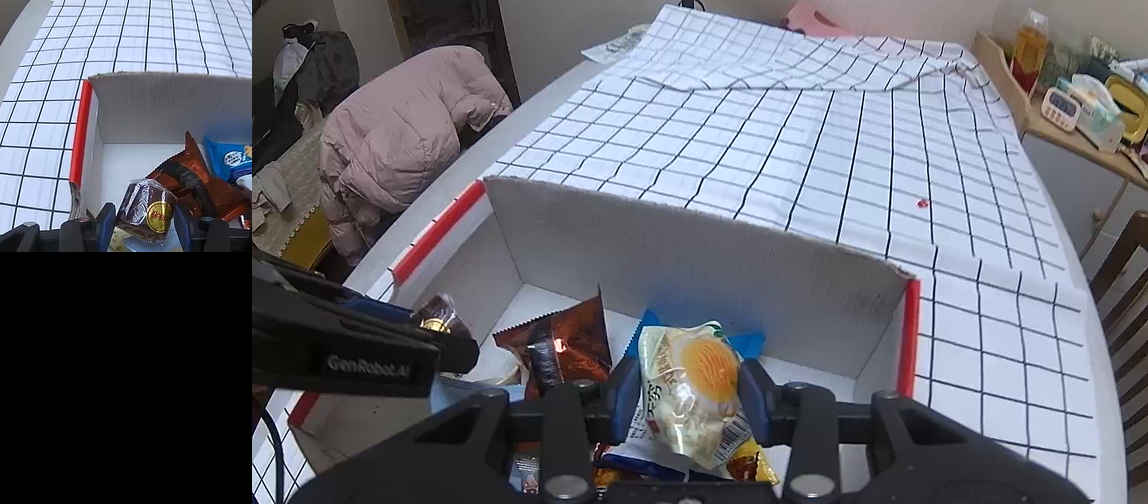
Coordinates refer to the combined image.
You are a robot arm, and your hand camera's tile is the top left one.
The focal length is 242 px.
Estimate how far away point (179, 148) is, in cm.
28.2
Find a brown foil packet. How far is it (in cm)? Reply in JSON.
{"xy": [192, 178], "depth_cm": 20.2}
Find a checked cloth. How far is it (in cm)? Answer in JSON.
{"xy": [179, 33], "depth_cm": 39.3}
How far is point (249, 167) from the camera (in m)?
0.230
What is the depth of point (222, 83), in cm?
20.1
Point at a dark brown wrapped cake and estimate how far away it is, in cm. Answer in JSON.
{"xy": [145, 210], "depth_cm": 14.1}
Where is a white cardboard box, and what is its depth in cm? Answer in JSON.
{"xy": [179, 97], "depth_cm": 21.7}
